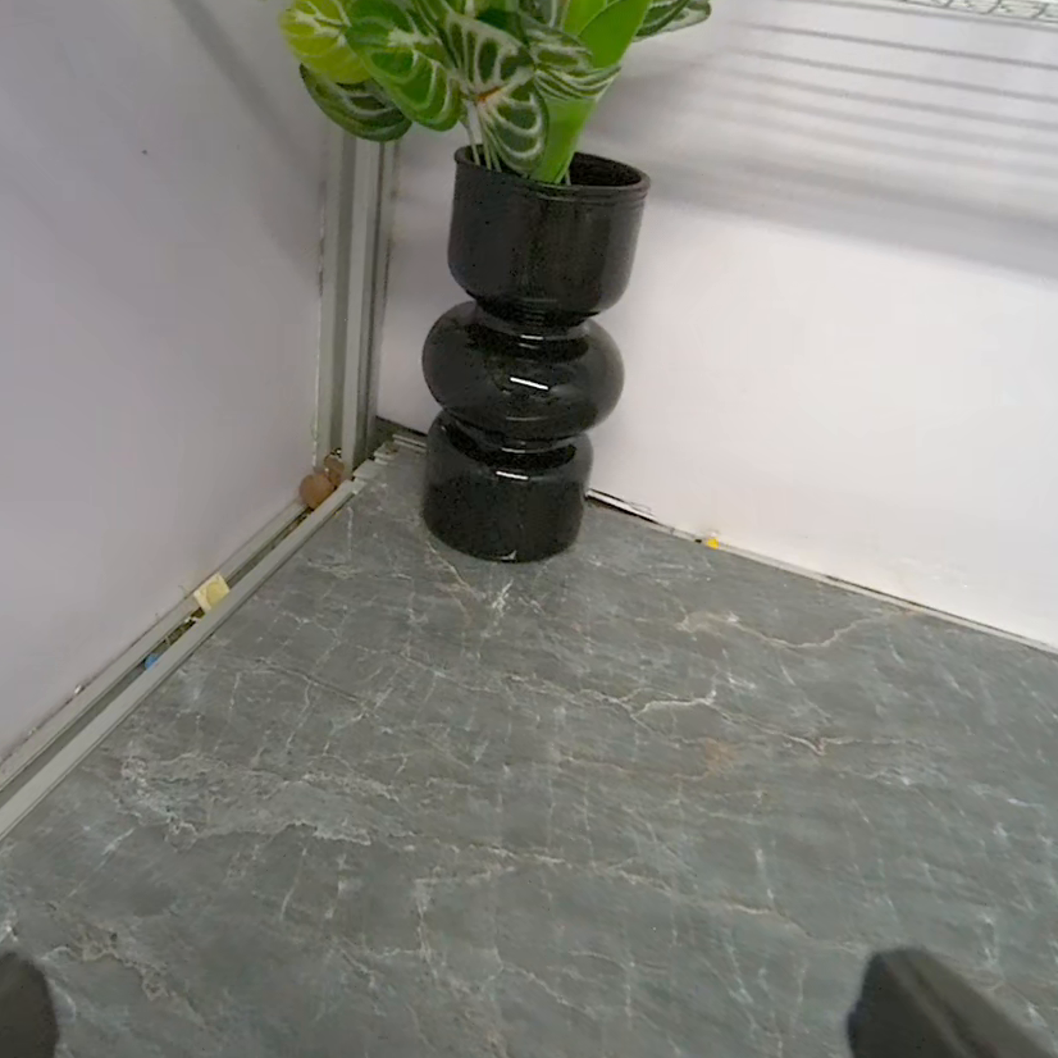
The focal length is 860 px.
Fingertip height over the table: 16.4cm
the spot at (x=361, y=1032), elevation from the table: 0.0cm
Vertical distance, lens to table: 25.7cm
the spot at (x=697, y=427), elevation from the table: 4.7cm
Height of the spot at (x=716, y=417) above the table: 5.5cm
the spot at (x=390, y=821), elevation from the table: 0.0cm
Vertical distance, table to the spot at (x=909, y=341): 11.6cm
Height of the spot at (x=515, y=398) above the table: 8.8cm
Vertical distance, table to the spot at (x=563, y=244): 15.7cm
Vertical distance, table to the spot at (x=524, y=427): 7.5cm
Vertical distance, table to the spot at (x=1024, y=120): 21.8cm
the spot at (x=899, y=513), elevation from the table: 3.0cm
